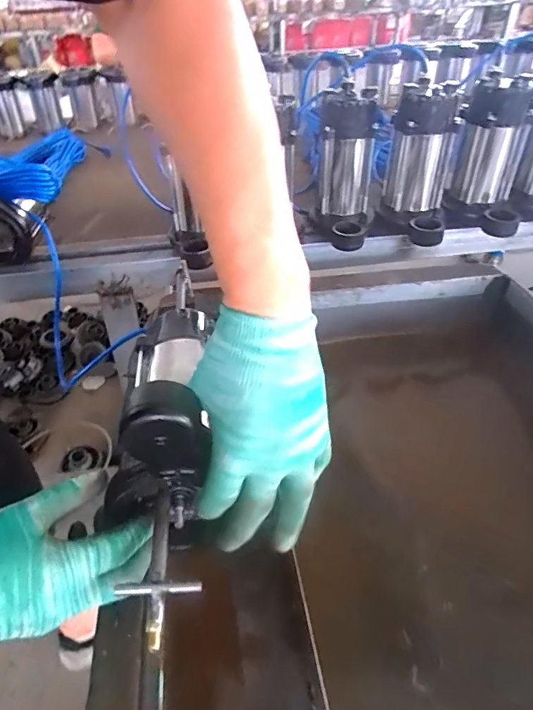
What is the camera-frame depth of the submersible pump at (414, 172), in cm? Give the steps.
Edge pixels: (438, 85), (413, 244)
Actual size parallel to the image plane ≈ 27.2 cm
Size in pixels = √((438 - 413)² + (244 - 85)²) = 161 px
Focal length ≈ 450 px
Distance from the camera = focal length × actual size / size in pixels = 450 × 27.2 / 161 = 76.0 cm
